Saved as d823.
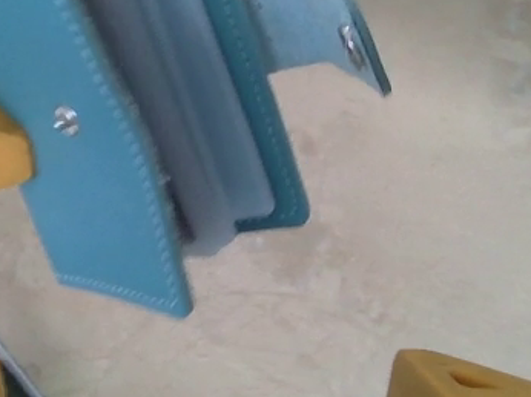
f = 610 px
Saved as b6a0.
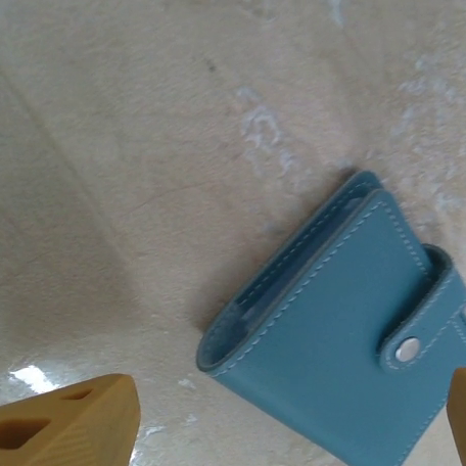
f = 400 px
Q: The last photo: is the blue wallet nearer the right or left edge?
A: right
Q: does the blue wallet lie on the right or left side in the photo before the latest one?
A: left
